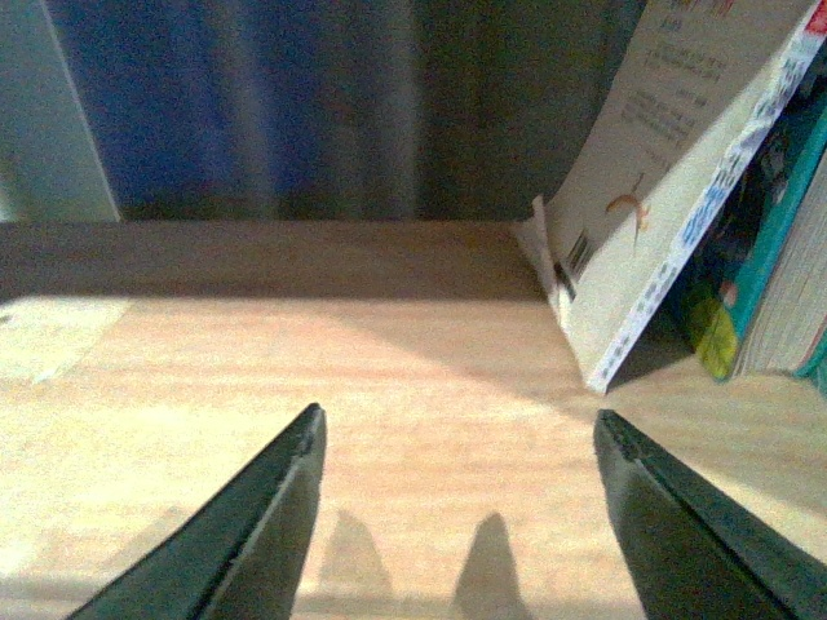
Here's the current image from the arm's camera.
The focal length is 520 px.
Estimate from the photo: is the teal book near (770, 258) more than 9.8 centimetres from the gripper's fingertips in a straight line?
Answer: yep
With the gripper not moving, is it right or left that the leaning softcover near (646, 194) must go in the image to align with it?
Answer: left
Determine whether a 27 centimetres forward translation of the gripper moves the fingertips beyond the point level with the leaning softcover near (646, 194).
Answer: yep
